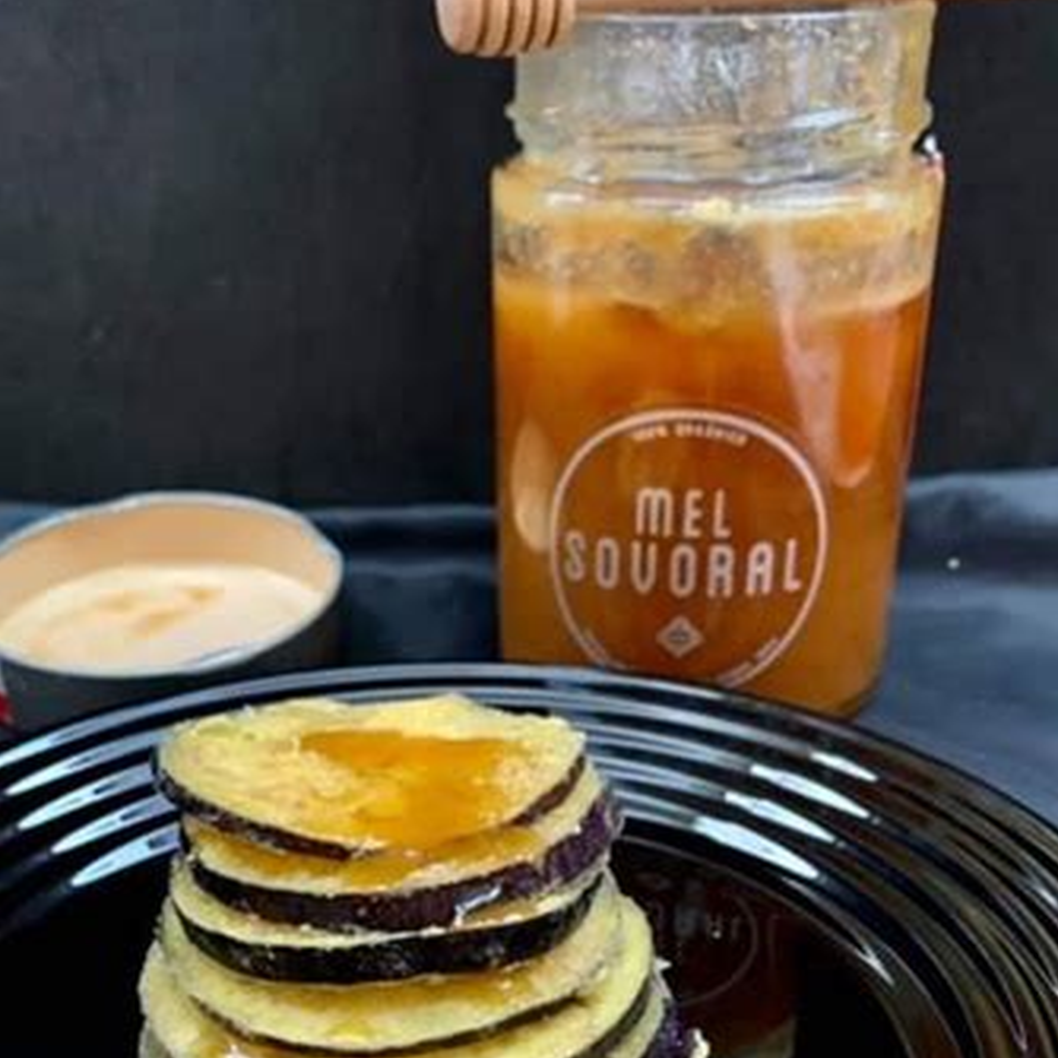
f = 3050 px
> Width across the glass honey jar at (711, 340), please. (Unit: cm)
Around 9 cm.
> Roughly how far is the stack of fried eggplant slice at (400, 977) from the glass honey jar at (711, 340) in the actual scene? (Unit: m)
Around 0.17 m.
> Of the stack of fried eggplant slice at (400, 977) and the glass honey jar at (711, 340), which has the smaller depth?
The stack of fried eggplant slice.
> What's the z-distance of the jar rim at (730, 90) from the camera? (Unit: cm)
Around 61 cm.
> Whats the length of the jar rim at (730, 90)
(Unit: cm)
Around 8 cm.
